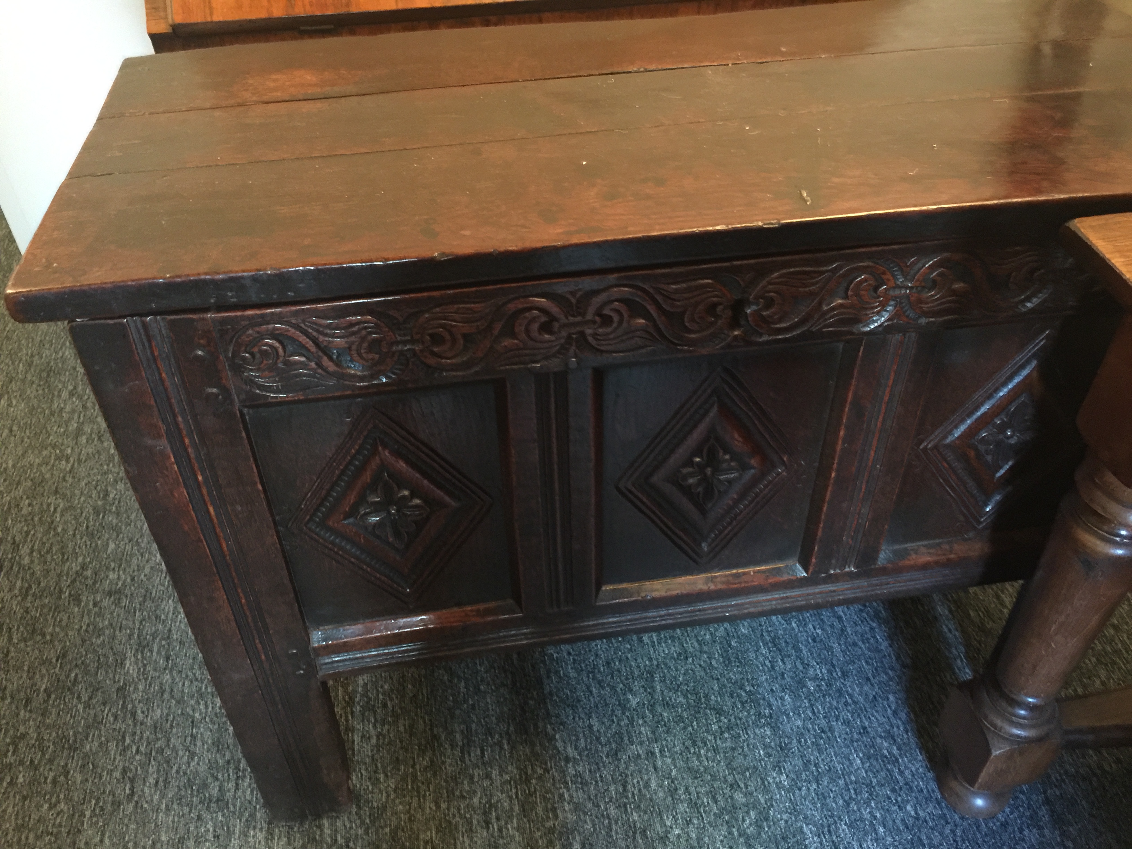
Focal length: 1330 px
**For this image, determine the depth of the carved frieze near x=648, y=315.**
approximately 1.369 meters

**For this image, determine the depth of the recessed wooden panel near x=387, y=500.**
approximately 1.519 meters

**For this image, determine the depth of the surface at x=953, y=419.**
approximately 1.552 meters

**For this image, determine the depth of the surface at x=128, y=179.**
approximately 1.410 meters

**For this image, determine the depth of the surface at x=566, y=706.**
approximately 1.971 meters

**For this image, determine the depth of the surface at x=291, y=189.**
approximately 1.383 meters

